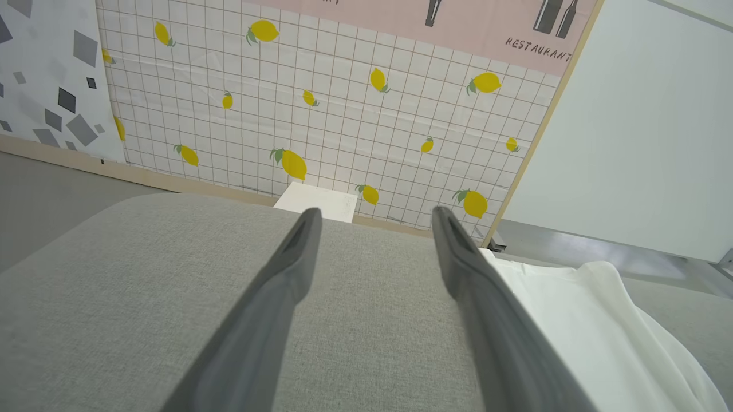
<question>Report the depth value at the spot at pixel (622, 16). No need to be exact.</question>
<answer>30 in</answer>
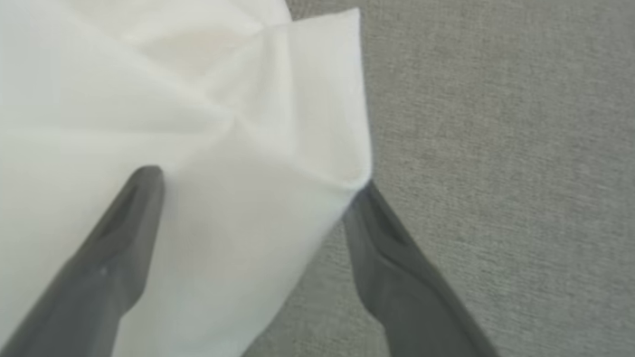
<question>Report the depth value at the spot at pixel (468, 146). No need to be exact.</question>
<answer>8 in</answer>
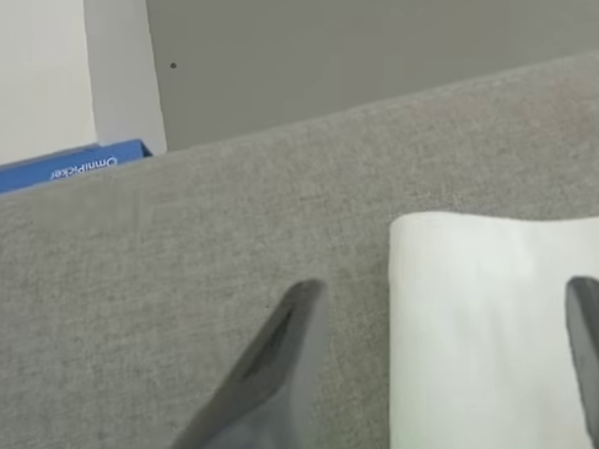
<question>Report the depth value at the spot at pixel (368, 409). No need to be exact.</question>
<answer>5 in</answer>
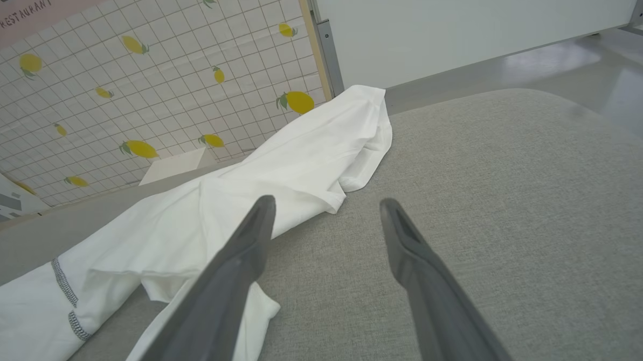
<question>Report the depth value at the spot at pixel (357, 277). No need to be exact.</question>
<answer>8 in</answer>
